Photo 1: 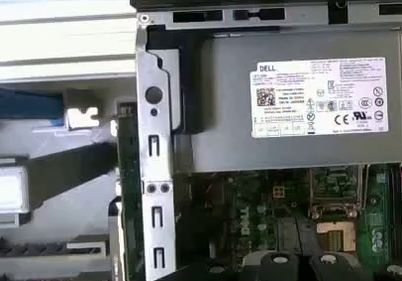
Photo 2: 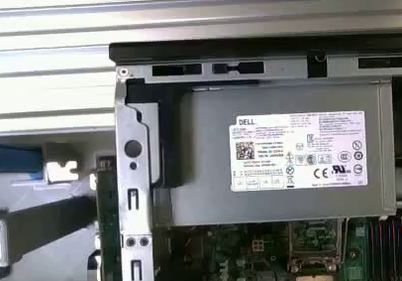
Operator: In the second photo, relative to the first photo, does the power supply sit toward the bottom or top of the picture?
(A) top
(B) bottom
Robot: B
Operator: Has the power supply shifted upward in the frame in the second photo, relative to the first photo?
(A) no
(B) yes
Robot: A
